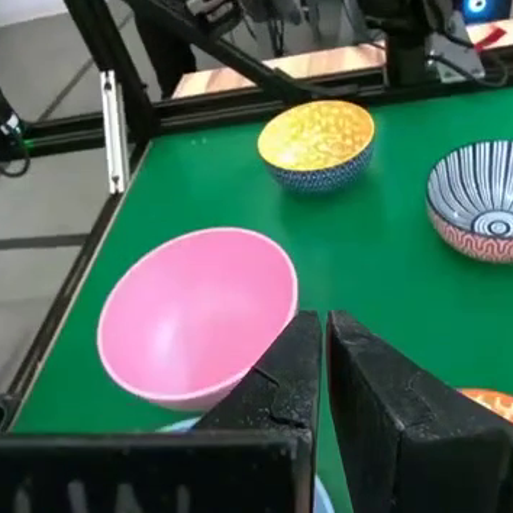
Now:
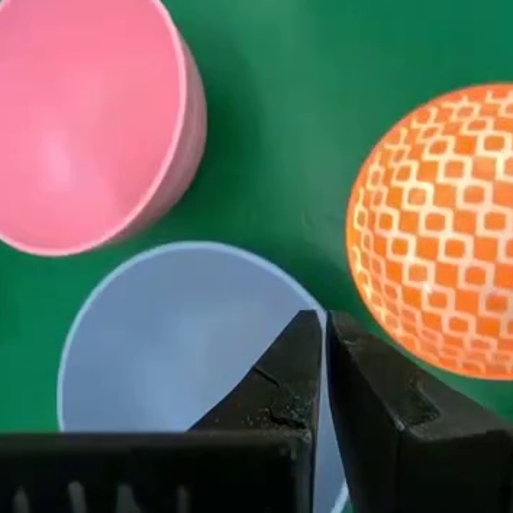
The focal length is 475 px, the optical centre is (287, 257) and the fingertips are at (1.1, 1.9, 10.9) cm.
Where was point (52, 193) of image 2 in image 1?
[151, 360]
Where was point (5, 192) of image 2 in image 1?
[122, 344]
